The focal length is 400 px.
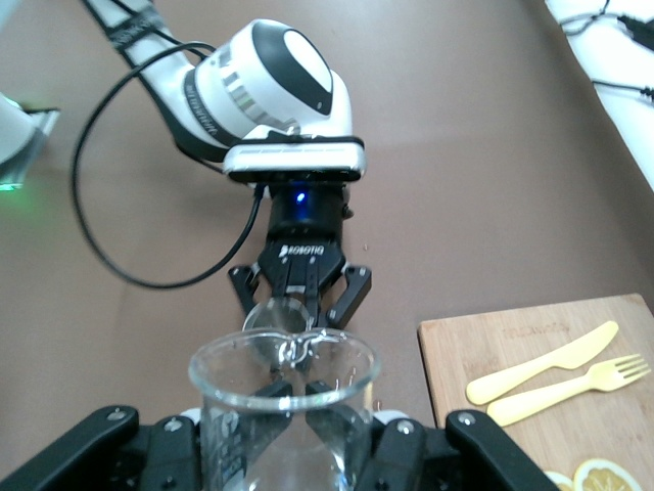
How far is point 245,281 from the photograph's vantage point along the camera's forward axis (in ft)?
0.99

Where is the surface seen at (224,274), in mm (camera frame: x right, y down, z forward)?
(-136, 35, 512)

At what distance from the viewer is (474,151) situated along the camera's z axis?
57.0 centimetres

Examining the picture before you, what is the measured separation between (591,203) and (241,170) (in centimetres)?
45.5

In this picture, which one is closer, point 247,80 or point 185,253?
point 247,80

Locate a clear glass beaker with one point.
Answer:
(284, 404)

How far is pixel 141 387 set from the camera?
0.45m

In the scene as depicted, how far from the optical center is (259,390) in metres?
0.14

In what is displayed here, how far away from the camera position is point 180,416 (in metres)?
0.12

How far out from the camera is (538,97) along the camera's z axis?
61.2 cm

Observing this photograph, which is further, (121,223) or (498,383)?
(121,223)

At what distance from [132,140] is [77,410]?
435 millimetres

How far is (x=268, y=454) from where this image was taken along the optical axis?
10.3cm

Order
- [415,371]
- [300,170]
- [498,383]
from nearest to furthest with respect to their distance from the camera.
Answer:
[300,170] → [498,383] → [415,371]

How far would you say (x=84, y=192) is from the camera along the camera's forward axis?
0.62 m

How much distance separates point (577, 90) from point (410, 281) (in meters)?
0.43

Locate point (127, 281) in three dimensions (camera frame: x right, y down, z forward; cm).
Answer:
(-27.0, 4.6, 52.4)

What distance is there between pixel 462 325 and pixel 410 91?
41.1cm
